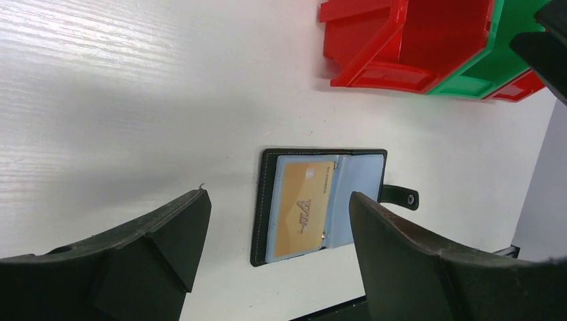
Operator: Is the gold credit card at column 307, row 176 on the left or right of the gripper as seen in the photo?
Robot: right
Operator: How big is the sideways gap from the hand to the red bin at column 400, row 43, and which way?
Robot: 10.7 cm to the right
Operator: So how far away from us is the red bin at column 400, row 43 in this picture?
Robot: approx. 26.5 cm
Operator: what's the forward distance to the gold credit card from the fingertips along the approach axis
Robot: approx. 7.1 cm
